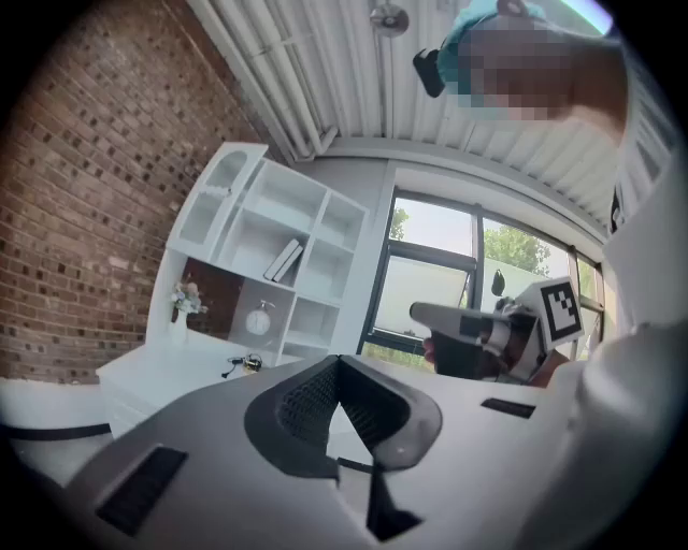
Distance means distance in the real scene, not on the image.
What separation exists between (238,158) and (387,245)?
4.316 ft

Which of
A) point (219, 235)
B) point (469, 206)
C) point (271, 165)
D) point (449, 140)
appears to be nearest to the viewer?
point (219, 235)

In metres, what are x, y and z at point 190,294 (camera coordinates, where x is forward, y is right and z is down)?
(0.709, -0.843, 0.121)

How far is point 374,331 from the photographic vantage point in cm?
136.7

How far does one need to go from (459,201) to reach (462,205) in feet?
0.194

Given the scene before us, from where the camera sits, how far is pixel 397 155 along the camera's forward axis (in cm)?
131.0

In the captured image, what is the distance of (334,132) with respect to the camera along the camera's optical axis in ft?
4.470

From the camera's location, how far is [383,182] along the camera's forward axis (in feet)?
4.389

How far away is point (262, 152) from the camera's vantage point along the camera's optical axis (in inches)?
28.97

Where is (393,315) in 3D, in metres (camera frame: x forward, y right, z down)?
(1.417, 0.474, 0.385)

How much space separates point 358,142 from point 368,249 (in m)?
1.171

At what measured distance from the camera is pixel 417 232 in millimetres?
1528

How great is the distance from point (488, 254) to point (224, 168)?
222.9cm

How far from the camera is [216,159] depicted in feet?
2.092

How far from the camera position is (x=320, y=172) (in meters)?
1.514

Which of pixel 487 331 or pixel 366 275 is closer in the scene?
pixel 487 331

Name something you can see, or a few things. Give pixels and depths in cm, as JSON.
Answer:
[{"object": "shelves", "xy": [269, 252], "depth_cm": 98.1}]

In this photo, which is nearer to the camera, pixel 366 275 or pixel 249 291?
pixel 366 275
